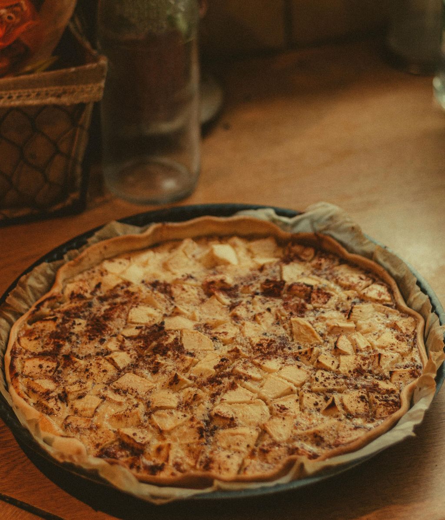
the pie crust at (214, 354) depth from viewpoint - 0.624 m
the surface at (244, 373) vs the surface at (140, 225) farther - The surface at (140, 225)
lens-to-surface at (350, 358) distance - 0.614 m
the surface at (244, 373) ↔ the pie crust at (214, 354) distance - 0.027 m
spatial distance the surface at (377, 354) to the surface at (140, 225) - 0.221 m
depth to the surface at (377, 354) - 0.612 m
